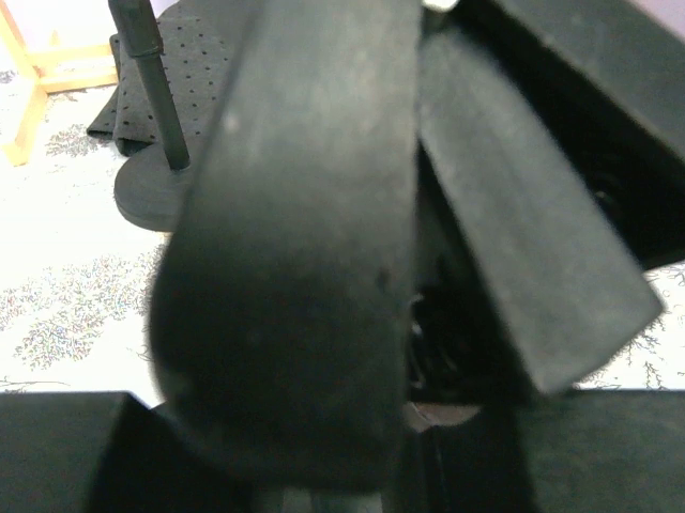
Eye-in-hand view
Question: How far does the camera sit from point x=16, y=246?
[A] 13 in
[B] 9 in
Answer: A

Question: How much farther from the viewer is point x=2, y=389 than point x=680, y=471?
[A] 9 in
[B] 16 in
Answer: A

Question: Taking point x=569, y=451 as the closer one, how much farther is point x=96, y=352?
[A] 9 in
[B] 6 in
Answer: A

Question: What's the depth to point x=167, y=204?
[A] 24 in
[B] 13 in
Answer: B

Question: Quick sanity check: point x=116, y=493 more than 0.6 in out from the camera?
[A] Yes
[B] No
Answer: A

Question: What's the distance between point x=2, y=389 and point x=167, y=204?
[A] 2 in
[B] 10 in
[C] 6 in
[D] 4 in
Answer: C

